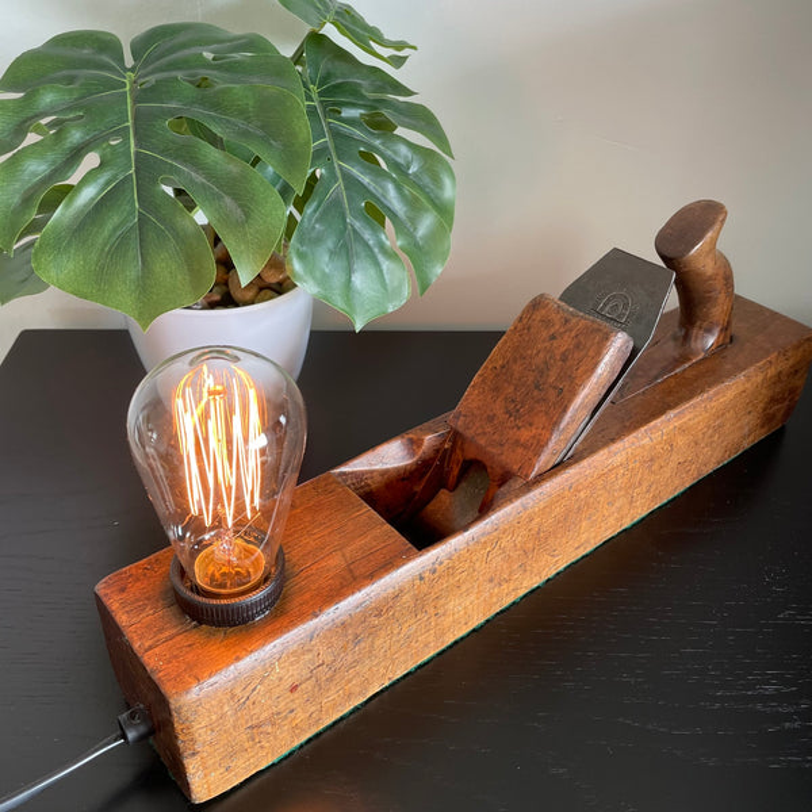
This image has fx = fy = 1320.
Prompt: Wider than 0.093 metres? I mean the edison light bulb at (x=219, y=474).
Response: no

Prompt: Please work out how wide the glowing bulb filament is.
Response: 0.032 metres

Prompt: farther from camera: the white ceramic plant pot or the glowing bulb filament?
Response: the white ceramic plant pot

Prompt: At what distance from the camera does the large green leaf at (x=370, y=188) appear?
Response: 0.572 metres

